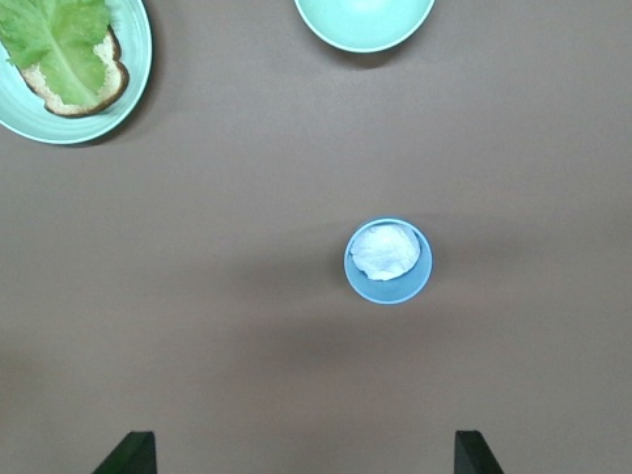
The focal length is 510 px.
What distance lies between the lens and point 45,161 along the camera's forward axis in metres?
0.561

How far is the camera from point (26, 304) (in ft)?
1.946

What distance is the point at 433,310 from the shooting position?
0.566m

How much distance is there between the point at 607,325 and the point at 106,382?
58.7cm

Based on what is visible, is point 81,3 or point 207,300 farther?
point 207,300

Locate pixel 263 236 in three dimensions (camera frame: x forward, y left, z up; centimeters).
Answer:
(56.1, 5.7, 0.0)

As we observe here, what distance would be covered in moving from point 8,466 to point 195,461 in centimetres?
23.6

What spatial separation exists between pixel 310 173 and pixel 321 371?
22.8 centimetres

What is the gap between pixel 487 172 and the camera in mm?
534

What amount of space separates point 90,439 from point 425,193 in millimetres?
498

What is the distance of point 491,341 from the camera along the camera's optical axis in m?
0.568

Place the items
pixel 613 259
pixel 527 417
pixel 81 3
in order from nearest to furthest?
1. pixel 81 3
2. pixel 613 259
3. pixel 527 417

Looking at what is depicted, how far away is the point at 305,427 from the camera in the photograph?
1.976ft

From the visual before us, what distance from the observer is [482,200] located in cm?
54.0

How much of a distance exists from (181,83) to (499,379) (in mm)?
482

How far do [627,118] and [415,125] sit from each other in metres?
0.221

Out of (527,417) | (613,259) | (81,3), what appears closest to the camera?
(81,3)

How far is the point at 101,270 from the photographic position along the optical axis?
1.903 feet

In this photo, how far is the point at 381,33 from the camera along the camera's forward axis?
50.3cm

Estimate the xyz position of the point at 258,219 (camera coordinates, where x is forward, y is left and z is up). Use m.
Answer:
(0.558, 0.062, 0.019)

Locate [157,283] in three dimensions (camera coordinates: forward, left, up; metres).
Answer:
(0.579, 0.178, -0.053)

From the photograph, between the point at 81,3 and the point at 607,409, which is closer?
the point at 81,3

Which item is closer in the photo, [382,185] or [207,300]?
[382,185]
